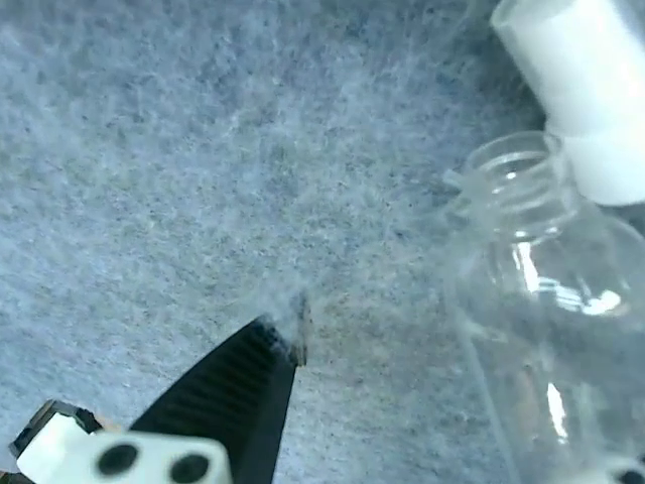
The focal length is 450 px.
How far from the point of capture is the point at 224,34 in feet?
0.329

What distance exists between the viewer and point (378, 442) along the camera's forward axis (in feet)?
0.597

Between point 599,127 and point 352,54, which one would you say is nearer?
point 599,127

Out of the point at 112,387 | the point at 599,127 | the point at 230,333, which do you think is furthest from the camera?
the point at 112,387

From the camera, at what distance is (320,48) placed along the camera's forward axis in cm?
9.8

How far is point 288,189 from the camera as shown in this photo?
0.121 meters

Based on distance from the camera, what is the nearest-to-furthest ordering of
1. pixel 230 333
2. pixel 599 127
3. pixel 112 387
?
1. pixel 599 127
2. pixel 230 333
3. pixel 112 387

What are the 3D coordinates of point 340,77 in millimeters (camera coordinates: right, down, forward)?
(4, -36, 100)

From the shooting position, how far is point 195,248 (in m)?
0.141

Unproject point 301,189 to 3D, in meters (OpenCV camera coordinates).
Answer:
(-0.005, -0.014, 0.119)

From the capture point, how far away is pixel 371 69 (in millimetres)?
98

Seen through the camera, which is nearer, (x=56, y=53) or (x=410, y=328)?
(x=56, y=53)

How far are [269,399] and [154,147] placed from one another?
0.237 ft

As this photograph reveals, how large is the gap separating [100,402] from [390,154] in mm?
186

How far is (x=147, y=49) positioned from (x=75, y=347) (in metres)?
0.137

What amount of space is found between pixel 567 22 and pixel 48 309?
190 millimetres

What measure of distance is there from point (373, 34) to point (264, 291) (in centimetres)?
8.3

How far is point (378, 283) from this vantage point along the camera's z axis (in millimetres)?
133

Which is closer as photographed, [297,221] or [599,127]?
[599,127]

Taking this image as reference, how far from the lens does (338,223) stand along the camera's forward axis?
0.123m

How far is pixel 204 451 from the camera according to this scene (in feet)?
0.250

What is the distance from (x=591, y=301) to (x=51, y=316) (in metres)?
0.186

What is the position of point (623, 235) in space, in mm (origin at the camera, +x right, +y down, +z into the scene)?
(68, -1, 103)
